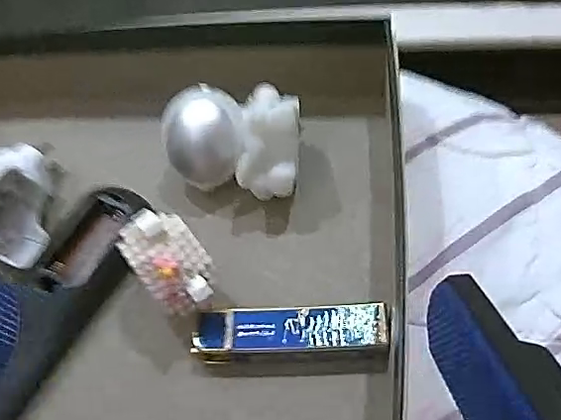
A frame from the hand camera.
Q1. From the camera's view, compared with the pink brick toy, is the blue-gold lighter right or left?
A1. right

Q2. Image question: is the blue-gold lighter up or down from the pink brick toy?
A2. down

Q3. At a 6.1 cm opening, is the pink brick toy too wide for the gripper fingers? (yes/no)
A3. No

